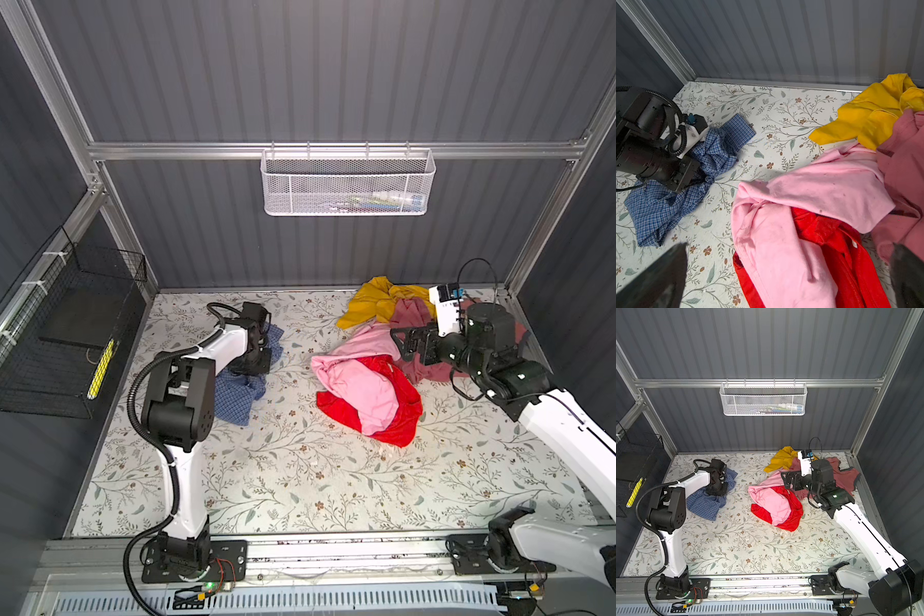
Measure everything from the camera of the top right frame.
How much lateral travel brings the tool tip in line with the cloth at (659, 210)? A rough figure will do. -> Estimate: 26 centimetres left.
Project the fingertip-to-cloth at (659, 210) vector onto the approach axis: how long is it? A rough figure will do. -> 25 centimetres more.
